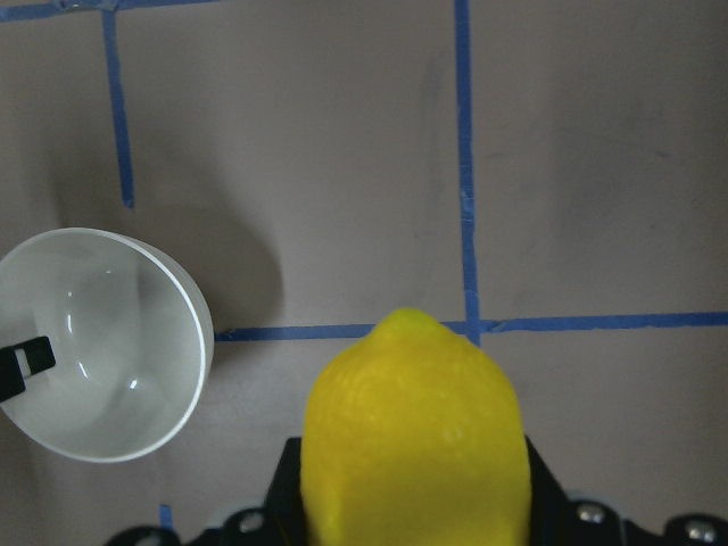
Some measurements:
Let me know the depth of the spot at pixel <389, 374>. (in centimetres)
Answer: 13.1 cm
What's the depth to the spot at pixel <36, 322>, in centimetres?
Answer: 37.0 cm
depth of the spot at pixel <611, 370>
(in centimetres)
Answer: 37.8 cm
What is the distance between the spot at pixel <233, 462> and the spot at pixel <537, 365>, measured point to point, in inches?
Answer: 9.6 in
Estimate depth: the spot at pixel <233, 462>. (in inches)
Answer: 16.3 in
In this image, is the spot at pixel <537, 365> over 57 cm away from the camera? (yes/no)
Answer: no
